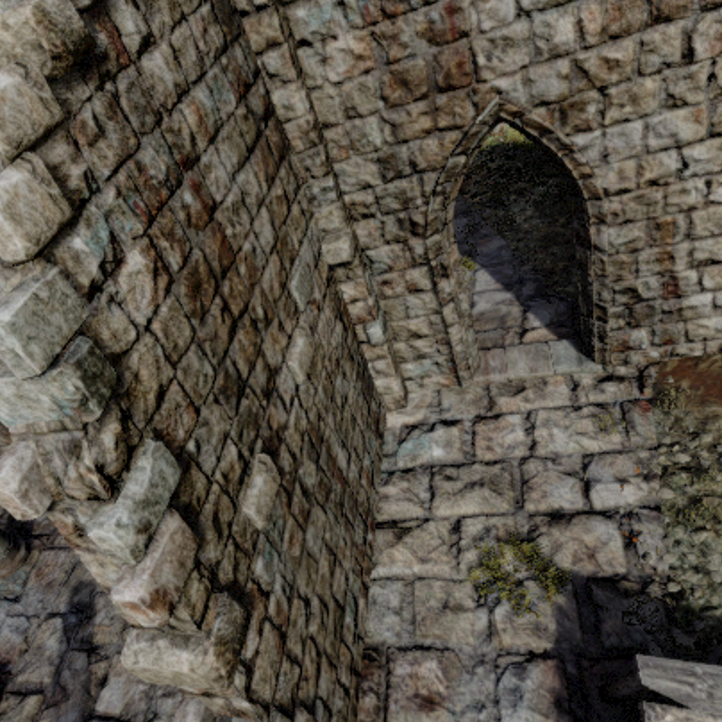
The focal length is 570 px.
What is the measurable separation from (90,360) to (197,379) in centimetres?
114

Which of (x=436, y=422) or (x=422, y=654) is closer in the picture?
(x=422, y=654)

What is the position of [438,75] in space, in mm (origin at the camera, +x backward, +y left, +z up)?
(-6074, -793, 2976)

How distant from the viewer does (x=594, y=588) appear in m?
6.47

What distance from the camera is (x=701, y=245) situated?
23.3ft

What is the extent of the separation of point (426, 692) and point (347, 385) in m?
3.69

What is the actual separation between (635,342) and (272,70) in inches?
234

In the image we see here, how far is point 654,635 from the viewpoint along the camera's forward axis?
5.98 meters

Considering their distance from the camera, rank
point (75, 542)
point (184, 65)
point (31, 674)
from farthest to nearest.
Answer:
point (31, 674) → point (184, 65) → point (75, 542)

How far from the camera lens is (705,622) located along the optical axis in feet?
19.3

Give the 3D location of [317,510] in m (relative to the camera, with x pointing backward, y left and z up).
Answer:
(-6.13, 0.49, -1.61)

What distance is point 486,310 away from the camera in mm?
10435

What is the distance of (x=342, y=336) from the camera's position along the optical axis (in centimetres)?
763

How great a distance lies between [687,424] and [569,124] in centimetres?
407

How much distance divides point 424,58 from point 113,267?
413 centimetres

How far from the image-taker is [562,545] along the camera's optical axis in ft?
22.7

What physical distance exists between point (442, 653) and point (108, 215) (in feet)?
18.6

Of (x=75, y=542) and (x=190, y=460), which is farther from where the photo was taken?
(x=190, y=460)

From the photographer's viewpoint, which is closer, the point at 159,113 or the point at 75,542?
the point at 75,542

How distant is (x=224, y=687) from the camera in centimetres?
398

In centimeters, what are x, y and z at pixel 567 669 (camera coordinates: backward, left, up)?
(-598, -211, -318)

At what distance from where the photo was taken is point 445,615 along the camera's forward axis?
265 inches

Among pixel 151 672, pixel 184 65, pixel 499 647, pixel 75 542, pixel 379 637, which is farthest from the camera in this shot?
pixel 379 637
